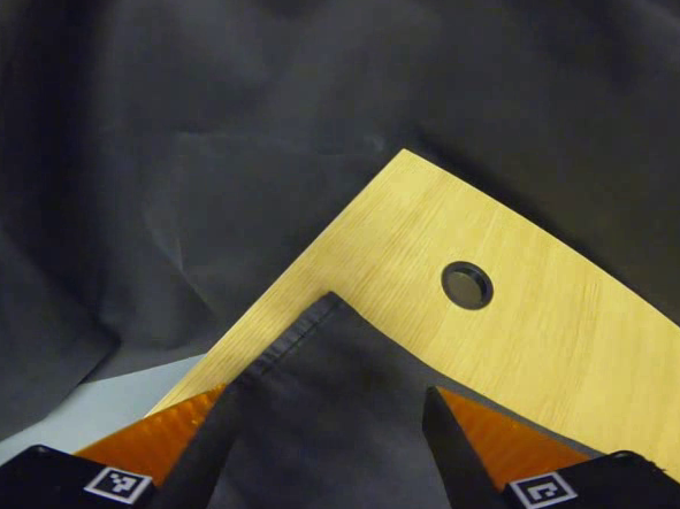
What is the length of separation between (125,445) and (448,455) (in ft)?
0.349

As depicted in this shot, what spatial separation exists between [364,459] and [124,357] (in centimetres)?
81.8

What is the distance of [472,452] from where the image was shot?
94 millimetres

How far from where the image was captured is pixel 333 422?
230mm

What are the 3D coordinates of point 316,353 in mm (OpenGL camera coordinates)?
(-16, -82, -258)

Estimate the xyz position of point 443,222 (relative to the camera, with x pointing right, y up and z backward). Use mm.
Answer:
(109, 38, -375)

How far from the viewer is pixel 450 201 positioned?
1.299ft

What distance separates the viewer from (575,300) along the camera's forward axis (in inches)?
13.67

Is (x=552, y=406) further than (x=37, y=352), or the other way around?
(x=37, y=352)

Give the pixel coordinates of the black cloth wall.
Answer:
(290, 54)

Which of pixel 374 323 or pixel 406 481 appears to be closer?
pixel 406 481

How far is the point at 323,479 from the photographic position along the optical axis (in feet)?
0.668

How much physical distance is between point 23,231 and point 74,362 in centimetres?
46.2

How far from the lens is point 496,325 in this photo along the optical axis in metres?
0.314

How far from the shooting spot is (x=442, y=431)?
0.393 ft

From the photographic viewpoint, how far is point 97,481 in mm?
60

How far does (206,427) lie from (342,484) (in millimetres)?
144

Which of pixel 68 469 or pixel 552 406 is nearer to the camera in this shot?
pixel 68 469
